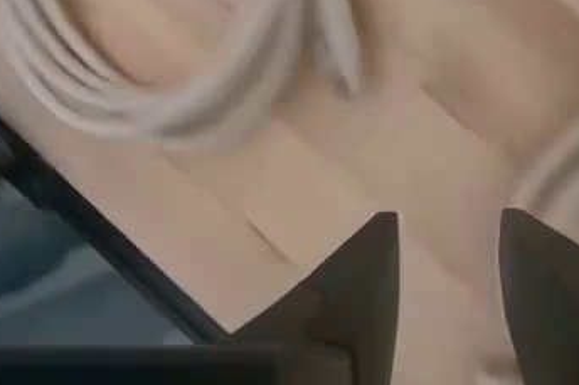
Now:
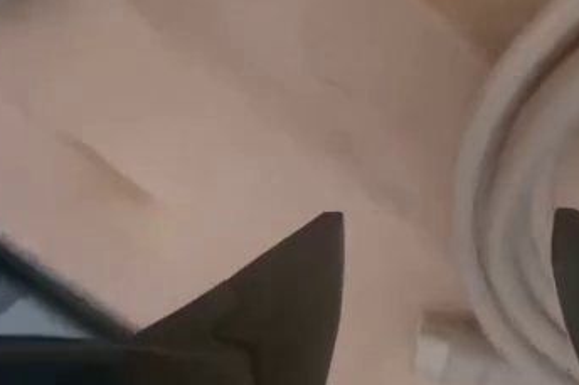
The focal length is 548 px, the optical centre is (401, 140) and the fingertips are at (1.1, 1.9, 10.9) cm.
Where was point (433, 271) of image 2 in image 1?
[486, 324]
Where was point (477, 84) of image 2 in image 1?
[512, 189]
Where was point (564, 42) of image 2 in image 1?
[560, 163]
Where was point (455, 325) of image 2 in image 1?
[507, 367]
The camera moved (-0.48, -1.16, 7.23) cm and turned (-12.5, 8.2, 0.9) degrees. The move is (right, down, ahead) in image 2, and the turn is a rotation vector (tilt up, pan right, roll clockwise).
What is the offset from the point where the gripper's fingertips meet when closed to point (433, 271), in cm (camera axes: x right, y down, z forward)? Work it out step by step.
In image 1: (486, 324)
Lens distortion: small
Corrected for the turn = (486, 324) rotated by (12.5, -8.2, -0.9) degrees = (406, 196)
Parallax in y = 196 − 271 = -75 px
Pixels from centre = 196 − 140 = 56 px
Depth = (focal length × move down − pixels from centre × move ahead) / parallax = (548 × (-1.16) − 56 × 7.23) / (-75) = (-635.68 − 404.88) / (-75) = -1040.56 / (-75) = 13.9 cm
Right of the camera = (x − centre x) × depth / focal length = (433 − 401) × 13.9 / 548 = 0.8 cm
Down from the camera = (y − centre y) × depth / focal length = (271 − 140) × 13.9 / 548 = 3.3 cm
Offset = (right, down, depth) − fingertips = (0.8, 3.3, 13.9) − (1.1, 1.9, 10.9) = (-0.3, 1.4, 3.0) cm
Would the fingertips close on that exact spot? no
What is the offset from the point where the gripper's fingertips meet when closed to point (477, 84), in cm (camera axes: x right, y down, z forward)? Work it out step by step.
In image 1: (512, 189)
Lens distortion: small
Corrected for the turn = (512, 189) rotated by (12.5, -8.2, -0.9) degrees = (432, 68)
Parallax in x = 432 − 477 = -45 px
Pixels from centre = 432 − 401 = 31 px
Depth = (focal length × move right − pixels from centre × move ahead) / parallax = (548 × (-0.48) − 31 × 7.23) / (-45) = (-263.04 − 224.13) / (-45) = -487.17 / (-45) = 10.8 cm
Right of the camera = (x − centre x) × depth / focal length = (477 − 401) × 10.8 / 548 = 1.5 cm
Down from the camera = (y − centre y) × depth / focal length = (84 − 140) × 10.8 / 548 = -1.1 cm
Offset = (right, down, depth) − fingertips = (1.5, -1.1, 10.8) − (1.1, 1.9, 10.9) = (0.4, -3.0, -0.1) cm
Would the fingertips close on that exact spot? no
